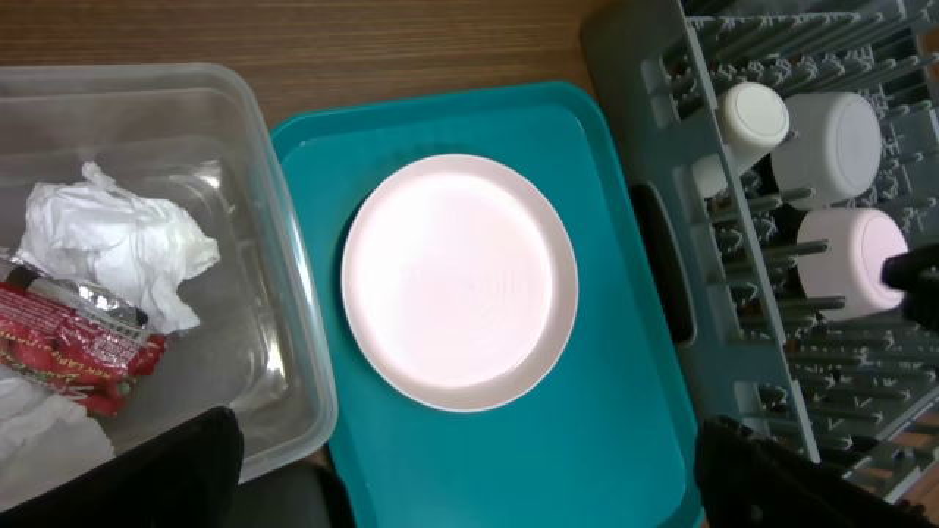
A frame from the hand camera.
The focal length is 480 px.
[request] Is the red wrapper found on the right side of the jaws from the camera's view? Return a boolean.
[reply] False
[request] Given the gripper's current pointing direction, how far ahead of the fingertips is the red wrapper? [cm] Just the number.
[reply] 11.6
